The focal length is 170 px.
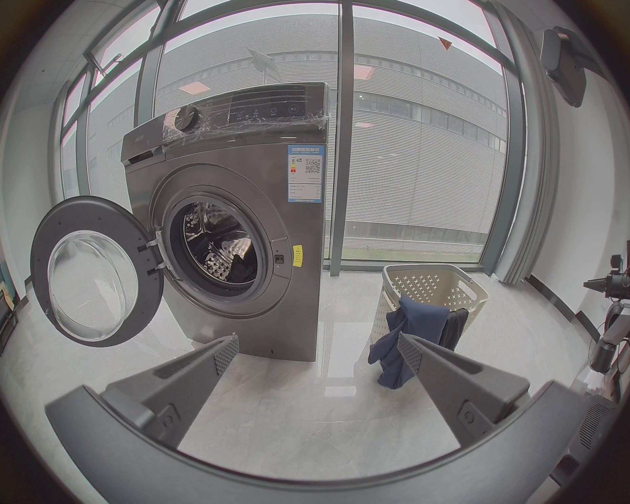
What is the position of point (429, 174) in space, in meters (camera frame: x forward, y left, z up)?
(0.976, -0.795, 0.536)

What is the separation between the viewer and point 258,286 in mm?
435

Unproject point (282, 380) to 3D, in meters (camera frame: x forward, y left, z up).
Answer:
(0.528, 0.116, -0.472)

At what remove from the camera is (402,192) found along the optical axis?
1.046 metres

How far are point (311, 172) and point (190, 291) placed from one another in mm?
520

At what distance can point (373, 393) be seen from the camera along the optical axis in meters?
0.476

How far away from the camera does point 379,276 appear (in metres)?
1.164

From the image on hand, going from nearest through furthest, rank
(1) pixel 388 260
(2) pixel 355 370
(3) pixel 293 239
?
(3) pixel 293 239, (2) pixel 355 370, (1) pixel 388 260

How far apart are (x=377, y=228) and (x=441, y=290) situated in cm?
63.1

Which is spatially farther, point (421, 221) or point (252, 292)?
point (421, 221)

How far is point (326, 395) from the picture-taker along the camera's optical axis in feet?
1.571

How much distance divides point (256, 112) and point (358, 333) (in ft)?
2.807

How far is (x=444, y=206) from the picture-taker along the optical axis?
3.508 ft

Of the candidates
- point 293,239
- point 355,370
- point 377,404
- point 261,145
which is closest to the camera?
point 261,145

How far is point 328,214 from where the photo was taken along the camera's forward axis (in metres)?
1.067

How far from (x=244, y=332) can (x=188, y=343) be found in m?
0.371

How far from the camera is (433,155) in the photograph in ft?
3.005

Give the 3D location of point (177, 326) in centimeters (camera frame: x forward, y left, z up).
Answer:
(67.6, 69.5, -37.8)

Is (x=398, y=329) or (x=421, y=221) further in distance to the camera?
(x=421, y=221)

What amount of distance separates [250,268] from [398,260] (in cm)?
113.0

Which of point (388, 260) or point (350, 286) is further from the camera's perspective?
point (388, 260)

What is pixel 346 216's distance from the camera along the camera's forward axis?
1138 millimetres

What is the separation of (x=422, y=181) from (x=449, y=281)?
739 millimetres
